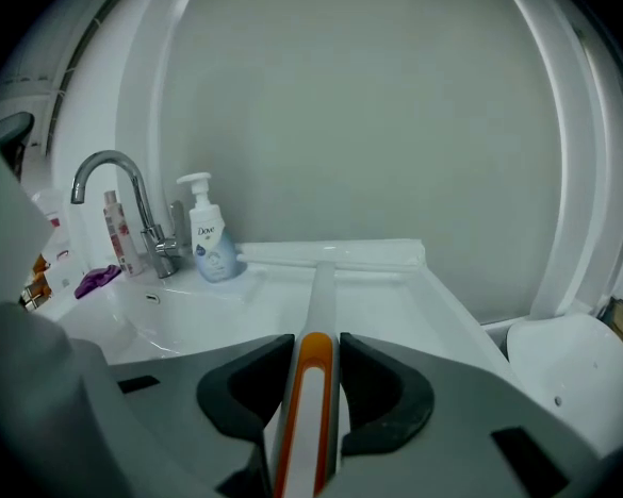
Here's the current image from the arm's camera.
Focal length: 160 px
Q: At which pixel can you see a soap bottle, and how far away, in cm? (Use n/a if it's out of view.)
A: (208, 237), 21.3 centimeters
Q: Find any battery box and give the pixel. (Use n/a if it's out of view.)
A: n/a
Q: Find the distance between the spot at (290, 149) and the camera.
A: 34.1 centimeters.
